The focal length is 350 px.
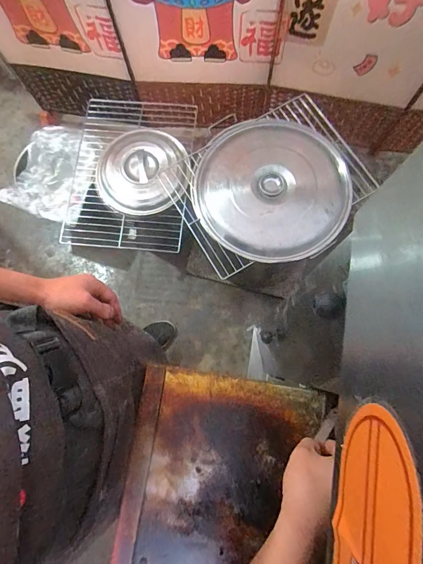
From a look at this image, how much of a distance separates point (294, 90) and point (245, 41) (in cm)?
25.7

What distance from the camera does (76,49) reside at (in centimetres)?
121.6

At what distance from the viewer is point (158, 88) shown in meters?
1.321

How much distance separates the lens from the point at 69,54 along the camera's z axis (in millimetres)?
1249

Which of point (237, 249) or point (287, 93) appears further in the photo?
point (287, 93)

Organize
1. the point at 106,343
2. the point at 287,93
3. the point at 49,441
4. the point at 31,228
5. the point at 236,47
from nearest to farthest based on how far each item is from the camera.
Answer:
1. the point at 49,441
2. the point at 106,343
3. the point at 236,47
4. the point at 287,93
5. the point at 31,228

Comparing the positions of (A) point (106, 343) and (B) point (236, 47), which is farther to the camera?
(B) point (236, 47)

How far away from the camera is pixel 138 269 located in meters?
1.495

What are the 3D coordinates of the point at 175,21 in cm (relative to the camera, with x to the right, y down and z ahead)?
(-10.8, -78.6, 104.3)

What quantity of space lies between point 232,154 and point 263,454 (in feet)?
2.765

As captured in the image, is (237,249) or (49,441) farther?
(237,249)

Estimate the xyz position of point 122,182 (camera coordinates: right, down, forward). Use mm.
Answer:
(-299, -334, 1159)

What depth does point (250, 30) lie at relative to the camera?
1047mm

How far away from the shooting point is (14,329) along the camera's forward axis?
1.213 ft

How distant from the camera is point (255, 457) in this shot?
1.666 ft

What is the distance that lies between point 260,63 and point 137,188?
0.590 metres

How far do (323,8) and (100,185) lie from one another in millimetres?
842

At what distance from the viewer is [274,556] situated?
1.089 feet

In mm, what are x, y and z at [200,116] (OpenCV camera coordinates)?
(-46, -680, 1417)

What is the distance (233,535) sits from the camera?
486 millimetres

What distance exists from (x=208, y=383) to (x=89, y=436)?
0.207 metres

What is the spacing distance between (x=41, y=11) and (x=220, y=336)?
1.277 meters

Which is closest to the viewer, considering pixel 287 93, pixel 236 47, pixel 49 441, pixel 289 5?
pixel 49 441
